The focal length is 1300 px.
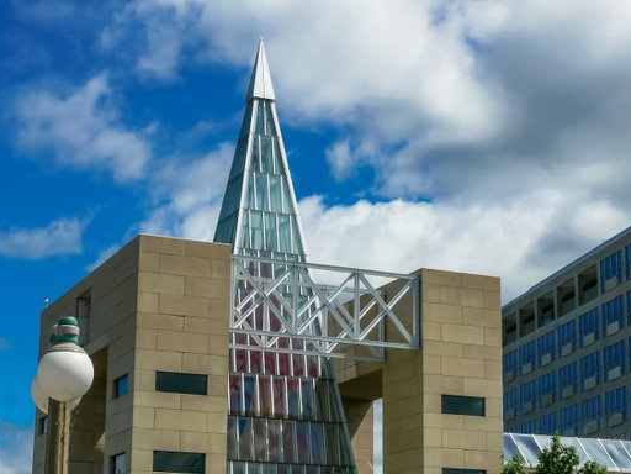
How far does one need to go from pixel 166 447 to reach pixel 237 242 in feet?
57.4

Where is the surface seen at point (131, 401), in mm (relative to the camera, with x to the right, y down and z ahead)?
(-6449, 5759, 45450)

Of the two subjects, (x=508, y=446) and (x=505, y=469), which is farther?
(x=508, y=446)

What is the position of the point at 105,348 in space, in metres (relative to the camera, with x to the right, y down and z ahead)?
(-8.02, 4.26, 49.59)

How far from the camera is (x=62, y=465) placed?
1554 centimetres

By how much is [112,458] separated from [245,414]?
22.6ft

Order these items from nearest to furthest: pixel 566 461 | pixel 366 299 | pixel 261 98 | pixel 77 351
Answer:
1. pixel 77 351
2. pixel 566 461
3. pixel 366 299
4. pixel 261 98

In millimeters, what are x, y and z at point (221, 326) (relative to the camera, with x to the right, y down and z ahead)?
(-3432, 3252, 47243)

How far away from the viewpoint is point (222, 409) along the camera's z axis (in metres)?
46.6

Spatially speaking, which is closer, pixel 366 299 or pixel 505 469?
pixel 505 469

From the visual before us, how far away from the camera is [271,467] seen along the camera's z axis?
50.9 metres

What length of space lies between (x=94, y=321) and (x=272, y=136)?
1926cm

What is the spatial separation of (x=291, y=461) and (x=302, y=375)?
4.35 m

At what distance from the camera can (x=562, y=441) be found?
2444 inches

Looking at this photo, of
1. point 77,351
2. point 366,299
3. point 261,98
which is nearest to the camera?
point 77,351

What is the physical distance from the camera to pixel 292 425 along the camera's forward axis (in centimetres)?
5291

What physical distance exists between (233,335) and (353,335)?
19.4 feet

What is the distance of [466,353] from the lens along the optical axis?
50.4 m

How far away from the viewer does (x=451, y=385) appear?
4984 cm

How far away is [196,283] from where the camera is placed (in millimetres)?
47186

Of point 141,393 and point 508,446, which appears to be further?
point 508,446

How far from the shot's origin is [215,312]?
47.2 m

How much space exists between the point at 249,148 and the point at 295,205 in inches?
157
